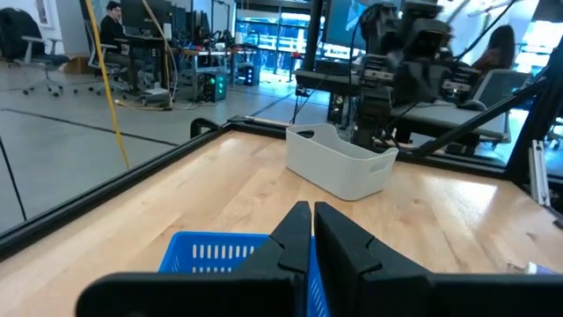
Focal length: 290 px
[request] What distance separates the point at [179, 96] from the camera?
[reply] ~4.54 metres
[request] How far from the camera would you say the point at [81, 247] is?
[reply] ~0.32 metres
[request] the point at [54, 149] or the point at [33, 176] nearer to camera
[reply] the point at [33, 176]
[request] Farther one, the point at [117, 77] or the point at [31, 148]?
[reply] the point at [117, 77]
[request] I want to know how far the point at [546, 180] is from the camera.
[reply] ~0.66 metres
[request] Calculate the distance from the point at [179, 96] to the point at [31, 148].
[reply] ~2.39 metres
